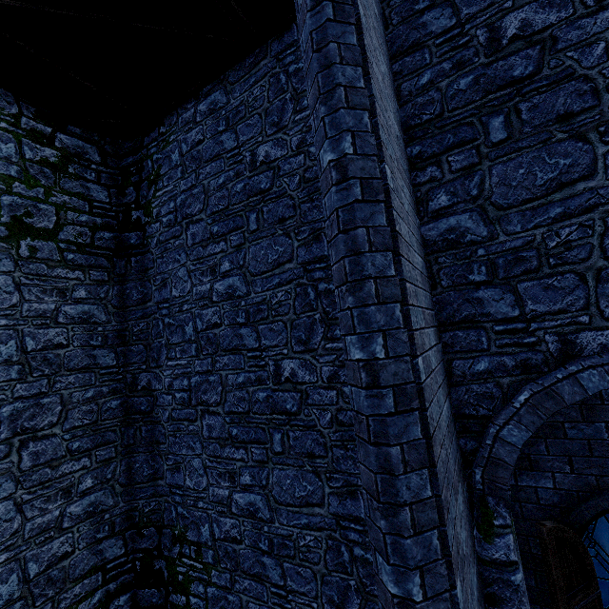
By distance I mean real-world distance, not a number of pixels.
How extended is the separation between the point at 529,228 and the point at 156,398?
6.63m

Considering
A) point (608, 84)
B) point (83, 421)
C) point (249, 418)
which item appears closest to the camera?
point (608, 84)

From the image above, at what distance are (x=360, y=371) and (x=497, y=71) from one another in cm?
376

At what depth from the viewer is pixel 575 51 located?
3064mm

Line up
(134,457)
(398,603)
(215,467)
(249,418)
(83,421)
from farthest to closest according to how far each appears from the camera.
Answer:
(134,457), (83,421), (215,467), (249,418), (398,603)

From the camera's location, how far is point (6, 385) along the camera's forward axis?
15.8ft

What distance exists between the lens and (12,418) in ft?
15.8

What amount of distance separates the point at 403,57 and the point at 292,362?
4.34 metres

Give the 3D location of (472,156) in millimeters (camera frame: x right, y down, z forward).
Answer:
(1919, -1690, 3479)

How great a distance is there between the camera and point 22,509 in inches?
187

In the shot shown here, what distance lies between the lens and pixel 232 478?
5.02 meters

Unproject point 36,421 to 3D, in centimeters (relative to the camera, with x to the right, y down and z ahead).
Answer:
(-445, 194, 506)

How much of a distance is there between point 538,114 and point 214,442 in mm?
6274

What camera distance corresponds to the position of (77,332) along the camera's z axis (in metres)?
5.80

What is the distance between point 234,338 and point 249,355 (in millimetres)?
428

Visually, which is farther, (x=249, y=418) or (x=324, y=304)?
(x=249, y=418)

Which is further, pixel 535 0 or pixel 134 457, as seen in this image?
pixel 134 457

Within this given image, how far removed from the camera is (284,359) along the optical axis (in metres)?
4.63

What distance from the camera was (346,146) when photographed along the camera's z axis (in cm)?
225

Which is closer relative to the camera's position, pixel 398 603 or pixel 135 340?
pixel 398 603

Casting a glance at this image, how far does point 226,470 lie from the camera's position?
509 cm

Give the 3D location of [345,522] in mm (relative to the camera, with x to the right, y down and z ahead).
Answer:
(547, 2886, 4023)

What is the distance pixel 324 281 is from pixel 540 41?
3472mm
